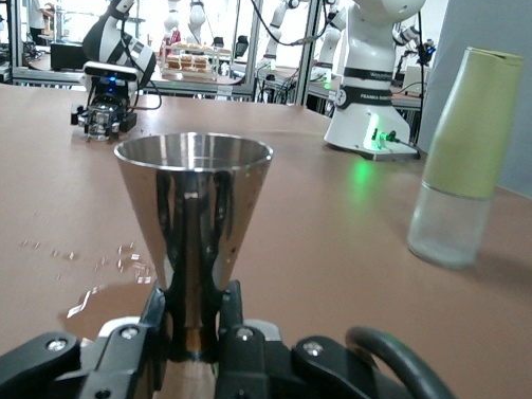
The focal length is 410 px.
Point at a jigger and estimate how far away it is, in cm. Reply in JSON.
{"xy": [194, 184], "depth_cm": 10.6}
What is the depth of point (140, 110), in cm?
115.7
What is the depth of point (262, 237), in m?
0.477
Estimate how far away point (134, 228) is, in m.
0.466
